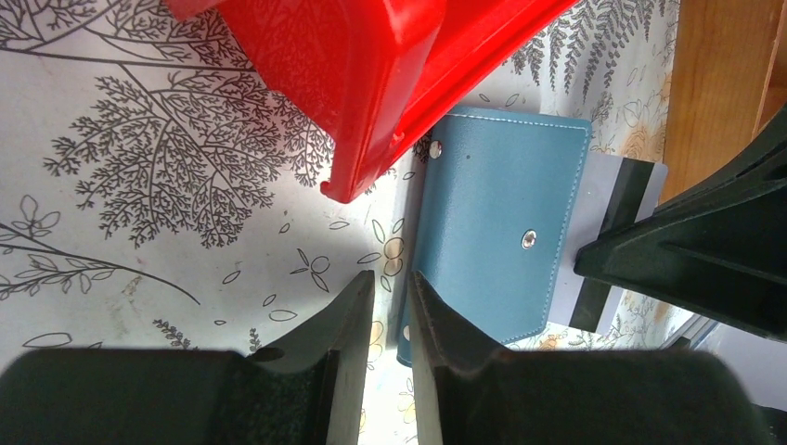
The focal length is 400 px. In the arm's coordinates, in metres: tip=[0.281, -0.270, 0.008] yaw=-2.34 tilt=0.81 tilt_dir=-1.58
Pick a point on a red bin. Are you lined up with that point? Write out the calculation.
Red bin: pixel (375, 62)
Spot straight below the gripper: (379, 270)
Error right in the picture ~ -0.053 m
Error up in the picture ~ 0.071 m
Picture right, in the arm's axes = (cos(yaw), sin(yaw)) = (cos(-2.34), sin(-2.34)) = (-0.696, -0.718)
Picture up, in the arm's axes = (-sin(yaw), cos(yaw)) = (0.718, -0.696)
Move = error right * picture right + error up * picture up = -0.053 * (-0.696, -0.718) + 0.071 * (0.718, -0.696) = (0.088, -0.011) m
New position = tip + move = (0.281, -0.270) + (0.088, -0.011) = (0.369, -0.281) m
Length of the move = sqrt(0.088**2 + (-0.011)**2) = 0.089 m
Lined up (within 0.02 m)? 0.089 >= 0.02, so no
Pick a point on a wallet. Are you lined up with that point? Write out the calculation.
Wallet: pixel (504, 167)
Spot straight below the gripper: (379, 270)
Error right in the picture ~ 0.044 m
Error up in the picture ~ 0.038 m
Picture right, in the arm's axes = (cos(yaw), sin(yaw)) = (cos(-2.34), sin(-2.34)) = (-0.696, -0.718)
Picture up, in the arm's axes = (-sin(yaw), cos(yaw)) = (0.718, -0.696)
Move = error right * picture right + error up * picture up = 0.044 * (-0.696, -0.718) + 0.038 * (0.718, -0.696) = (-0.003, -0.058) m
New position = tip + move = (0.281, -0.270) + (-0.003, -0.058) = (0.278, -0.328) m
Length of the move = sqrt((-0.003)**2 + (-0.058)**2) = 0.058 m
Lined up (within 0.02 m)? 0.058 >= 0.02, so no
